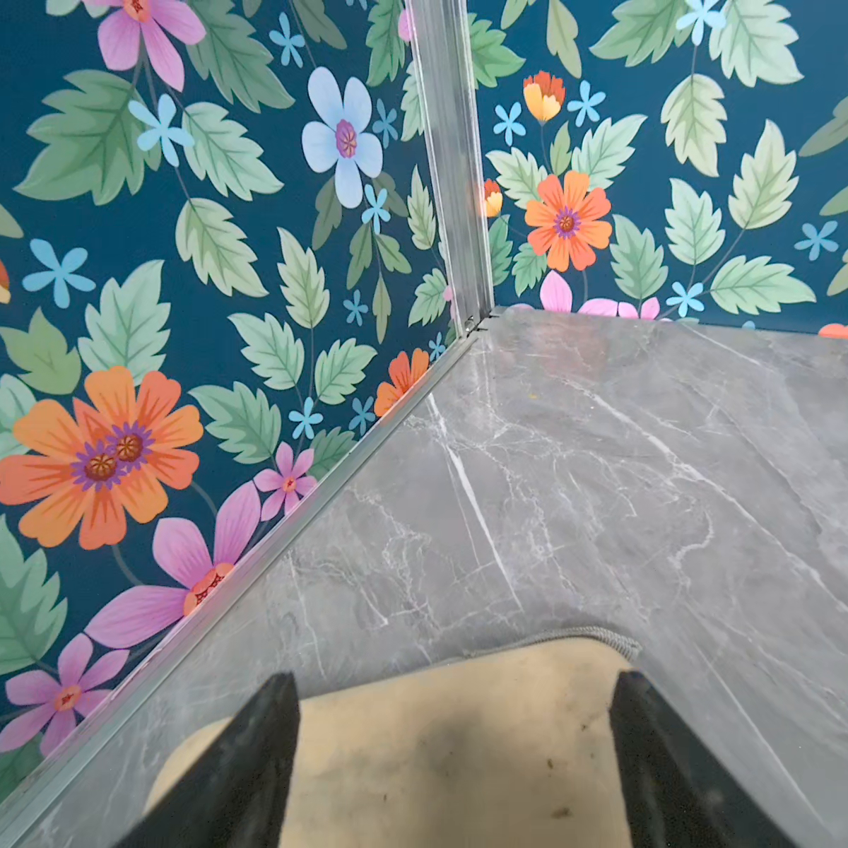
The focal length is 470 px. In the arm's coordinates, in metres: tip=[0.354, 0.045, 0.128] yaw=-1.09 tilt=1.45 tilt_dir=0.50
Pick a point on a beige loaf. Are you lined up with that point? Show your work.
Beige loaf: at (446, 750)
Spot straight below the gripper: (485, 839)
Offset right in the image ≈ -0.011 m
Offset up in the image ≈ 0.022 m
Image right, in the arm's axes = (cos(yaw), sin(yaw)) = (cos(-1.09), sin(-1.09)) = (0.462, -0.887)
Image up, in the arm's axes = (-sin(yaw), cos(yaw)) = (0.887, 0.462)
Move = offset right · image right + offset up · image up = -0.011 · (0.462, -0.887) + 0.022 · (0.887, 0.462) = (0.014, 0.020) m
New position = tip + move = (0.354, 0.045) + (0.014, 0.020) = (0.368, 0.065) m
Distance to move = √(0.014² + 0.020²) = 0.024 m
Lined up (within 0.02 m)? 0.024 ≥ 0.02, so no
